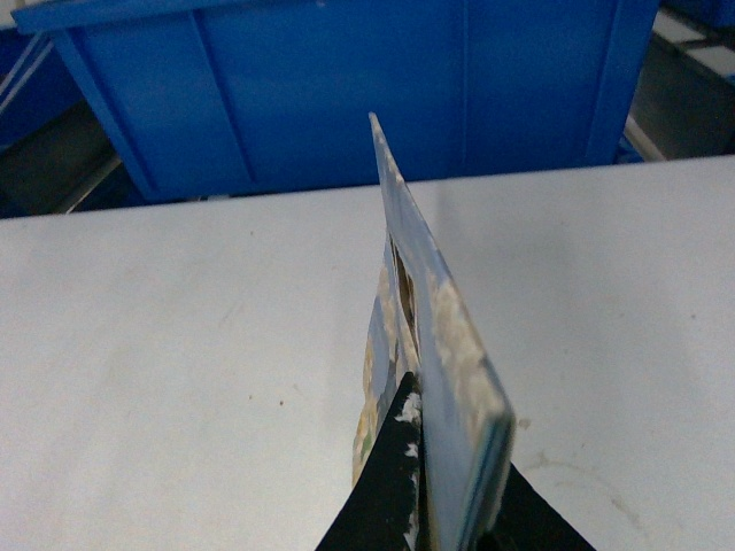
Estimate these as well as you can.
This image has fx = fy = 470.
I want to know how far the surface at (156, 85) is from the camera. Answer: 35.9 centimeters
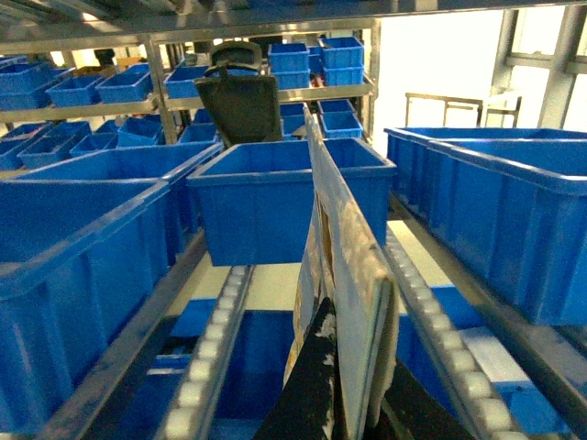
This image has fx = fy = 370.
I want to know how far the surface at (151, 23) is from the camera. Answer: 87.6 centimeters
